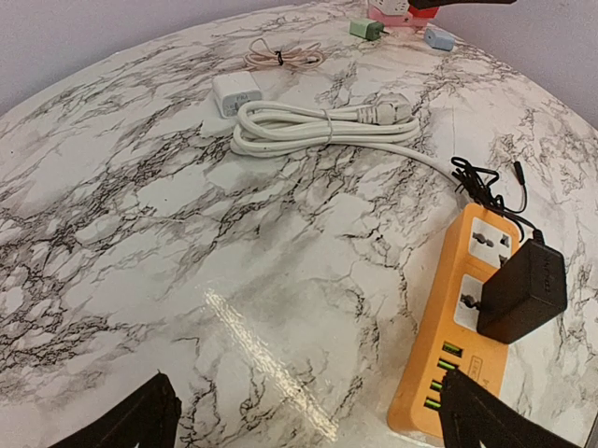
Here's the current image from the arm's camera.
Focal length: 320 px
Q: please estimate depth for the single orange strip located at (458, 316)
A: 15.5 cm
Q: Of pixel (147, 178) and pixel (276, 373), which lies nearer to the camera?
A: Pixel (276, 373)
Q: At what distance from the camera does pixel (48, 240) appear?
A: 19.2 cm
Q: Work out how far pixel (300, 161) is from the camera's viewpoint.
A: 25.6 cm
Q: Determine the distance from the single orange strip located at (458, 316) to pixel (373, 433).
A: 7.9 cm
